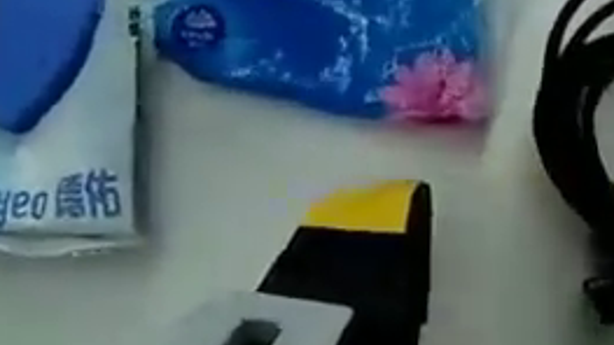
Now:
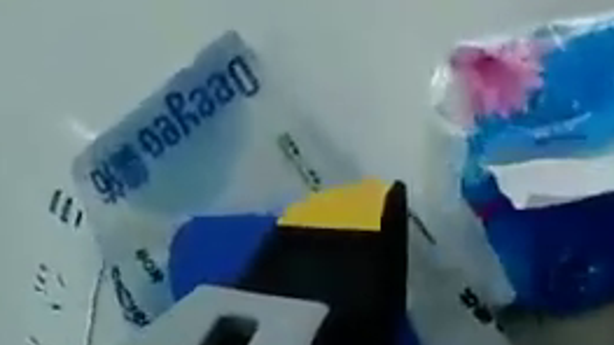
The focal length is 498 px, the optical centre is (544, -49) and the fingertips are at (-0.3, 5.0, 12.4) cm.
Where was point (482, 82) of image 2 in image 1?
out of view
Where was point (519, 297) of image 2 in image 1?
[157, 24]
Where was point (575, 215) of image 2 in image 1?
out of view
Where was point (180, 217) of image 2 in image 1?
out of view
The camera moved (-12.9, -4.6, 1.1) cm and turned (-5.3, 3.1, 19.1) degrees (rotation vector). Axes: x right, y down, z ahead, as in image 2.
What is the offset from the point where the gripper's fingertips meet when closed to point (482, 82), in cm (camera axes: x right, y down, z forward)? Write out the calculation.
Same point in image 1: out of view, so can't triangulate
Depth ≈ 17.9 cm
Right of the camera ≈ -2.3 cm
Down from the camera ≈ 4.9 cm
Offset = (right, down, depth) − fingertips = (-2.3, 4.9, 17.9) − (-0.3, 5.0, 12.4) = (-2.0, -0.1, 5.5) cm
Would the fingertips close on that exact spot? no
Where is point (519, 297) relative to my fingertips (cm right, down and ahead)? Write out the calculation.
Same point in image 1: (157, 24)
Lens distortion: too large to triangulate
Depth ≈ 13.3 cm
Right of the camera ≈ -0.8 cm
Down from the camera ≈ 11.2 cm
Offset = (right, down, depth) − fingertips = (-0.8, 11.2, 13.3) − (-0.3, 5.0, 12.4) = (-0.5, 6.2, 0.9) cm
Would the fingertips close on that exact spot? no
